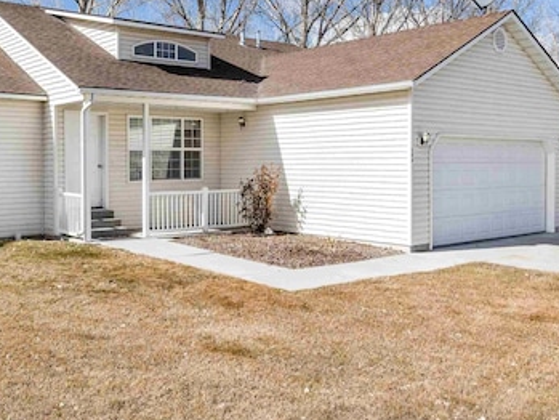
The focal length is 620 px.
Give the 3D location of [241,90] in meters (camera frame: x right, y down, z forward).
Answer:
(-0.91, -2.80, 14.34)

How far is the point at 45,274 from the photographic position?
28.3ft

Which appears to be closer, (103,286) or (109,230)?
(103,286)

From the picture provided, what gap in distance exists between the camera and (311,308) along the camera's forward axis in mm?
7408

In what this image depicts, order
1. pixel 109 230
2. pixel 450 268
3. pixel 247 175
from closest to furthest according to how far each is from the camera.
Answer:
pixel 450 268 → pixel 109 230 → pixel 247 175

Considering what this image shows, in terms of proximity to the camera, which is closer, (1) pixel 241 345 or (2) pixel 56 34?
(1) pixel 241 345

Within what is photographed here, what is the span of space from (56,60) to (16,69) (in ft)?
5.28

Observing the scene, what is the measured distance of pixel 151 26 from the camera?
14.2m

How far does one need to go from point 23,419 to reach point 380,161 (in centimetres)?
920

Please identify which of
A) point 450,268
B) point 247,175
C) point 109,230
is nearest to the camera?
point 450,268

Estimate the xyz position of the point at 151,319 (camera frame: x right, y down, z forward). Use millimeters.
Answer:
(-1381, 1179, 6589)

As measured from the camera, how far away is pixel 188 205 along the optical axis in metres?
13.7

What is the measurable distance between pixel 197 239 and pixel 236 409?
27.3 ft

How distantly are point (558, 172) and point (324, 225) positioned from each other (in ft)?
20.1

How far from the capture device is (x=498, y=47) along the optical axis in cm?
1350

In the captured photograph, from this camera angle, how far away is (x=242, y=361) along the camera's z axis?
5.46m

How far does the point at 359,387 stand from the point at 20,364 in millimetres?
2753

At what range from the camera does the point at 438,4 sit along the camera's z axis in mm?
28313

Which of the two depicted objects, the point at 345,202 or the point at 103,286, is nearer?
the point at 103,286

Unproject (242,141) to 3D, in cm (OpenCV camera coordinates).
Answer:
(-90, -165, 1486)

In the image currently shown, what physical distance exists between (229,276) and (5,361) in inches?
173

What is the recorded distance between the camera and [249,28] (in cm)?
2698

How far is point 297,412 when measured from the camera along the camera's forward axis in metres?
4.48
